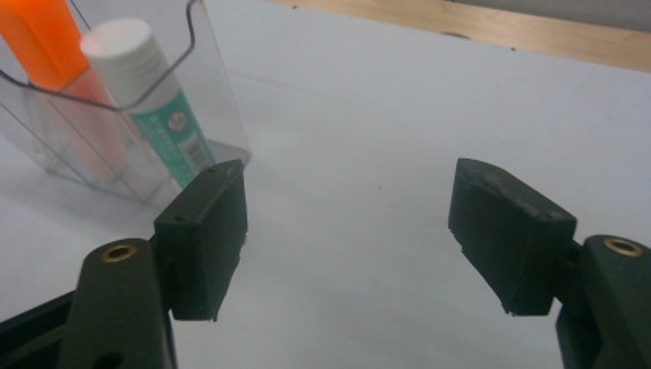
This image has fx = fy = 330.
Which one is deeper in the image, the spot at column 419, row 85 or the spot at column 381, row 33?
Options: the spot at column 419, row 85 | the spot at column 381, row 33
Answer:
the spot at column 381, row 33
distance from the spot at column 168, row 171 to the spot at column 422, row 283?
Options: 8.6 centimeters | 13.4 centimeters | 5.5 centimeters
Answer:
13.4 centimeters
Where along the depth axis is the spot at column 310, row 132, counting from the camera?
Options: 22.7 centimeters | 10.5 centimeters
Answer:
22.7 centimeters
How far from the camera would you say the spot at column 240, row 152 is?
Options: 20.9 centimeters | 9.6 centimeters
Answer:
20.9 centimeters
